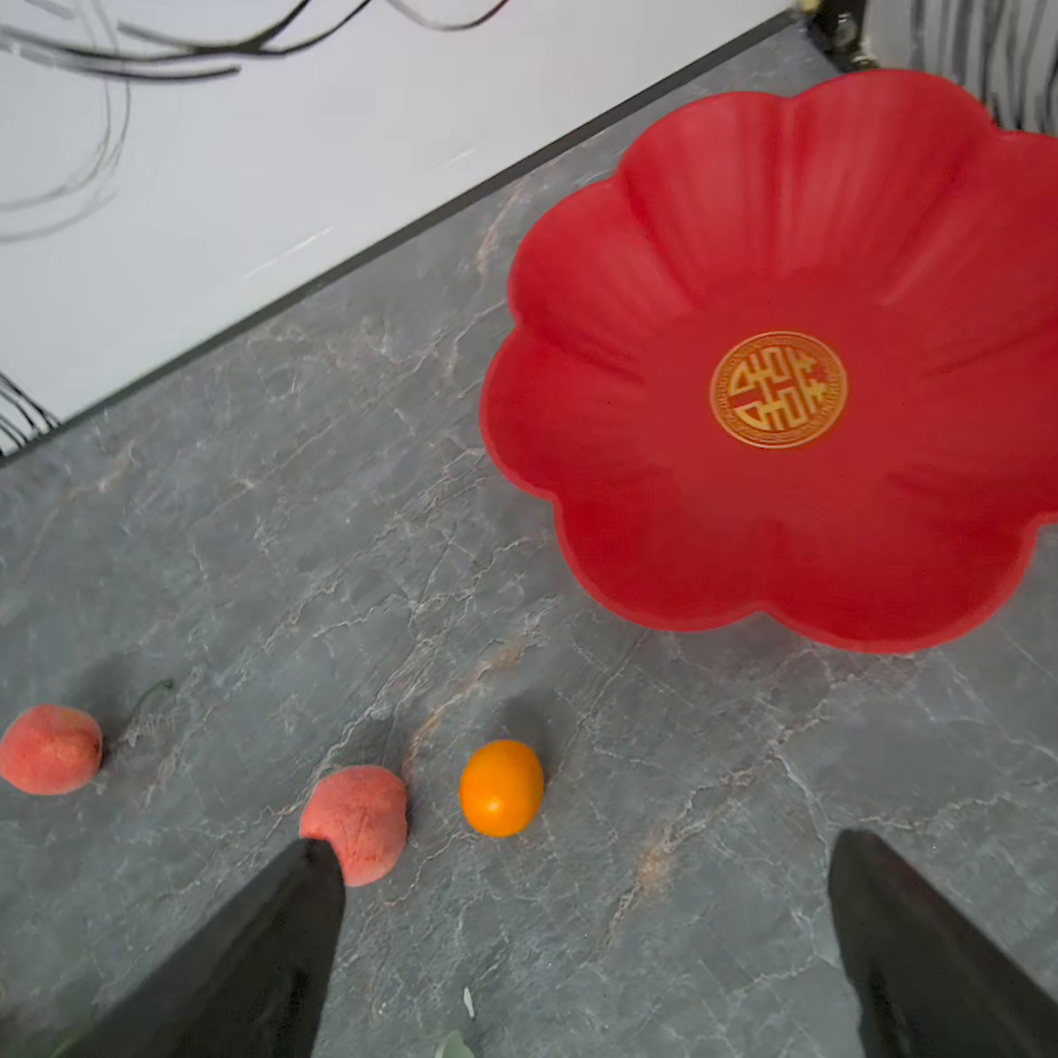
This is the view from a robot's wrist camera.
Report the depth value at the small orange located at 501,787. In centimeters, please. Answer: The camera is 22.2 centimeters from the small orange located at 501,787.
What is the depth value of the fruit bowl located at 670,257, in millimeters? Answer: 304 millimeters or so.
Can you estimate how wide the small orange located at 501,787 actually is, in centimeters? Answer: roughly 3.1 centimeters
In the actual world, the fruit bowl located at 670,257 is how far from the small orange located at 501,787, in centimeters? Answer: approx 24.7 centimeters
